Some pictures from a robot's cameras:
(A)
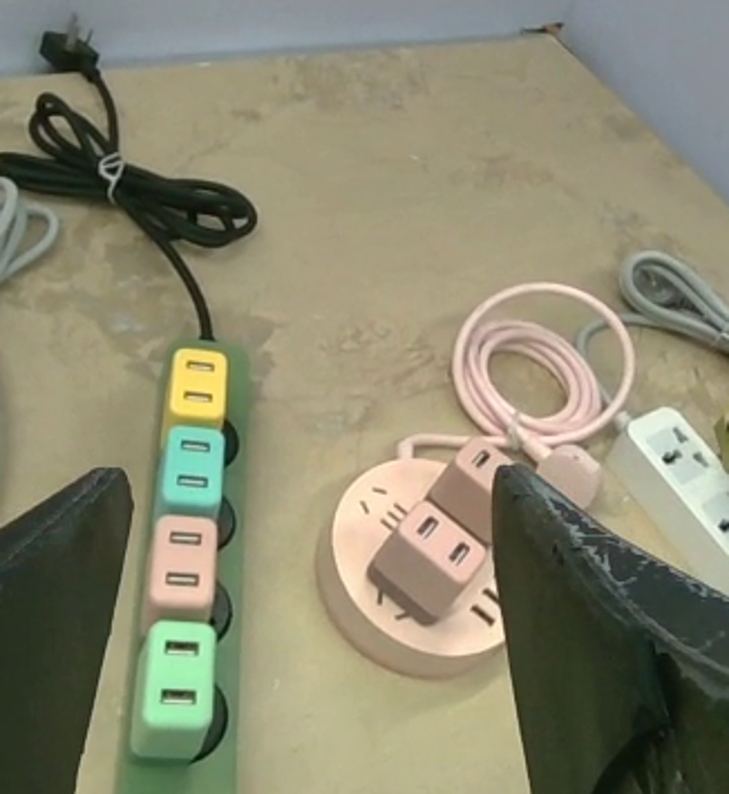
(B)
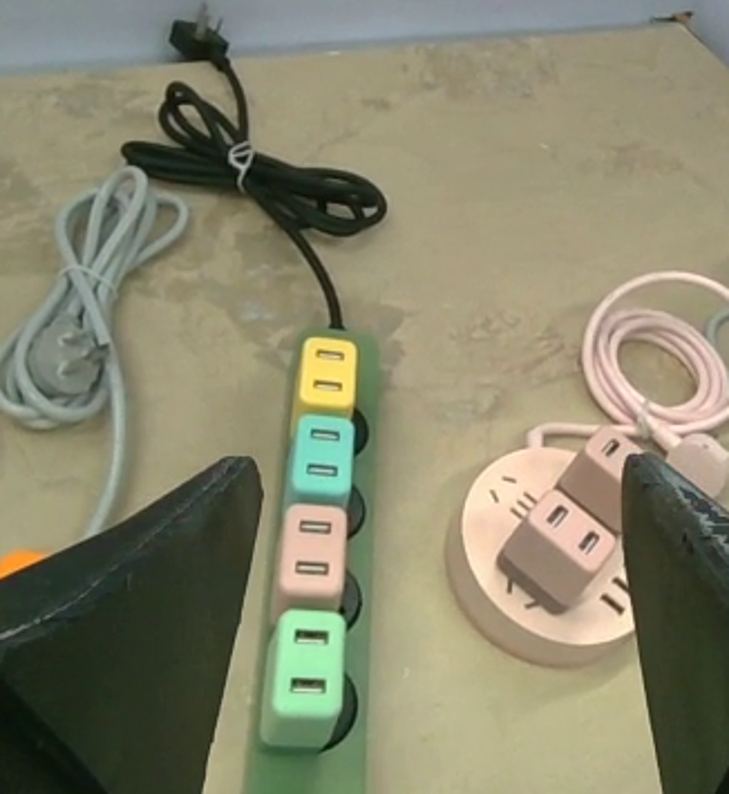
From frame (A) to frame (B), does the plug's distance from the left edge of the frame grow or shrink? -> grow
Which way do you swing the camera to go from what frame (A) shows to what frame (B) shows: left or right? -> left
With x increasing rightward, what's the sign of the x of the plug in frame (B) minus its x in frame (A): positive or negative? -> positive
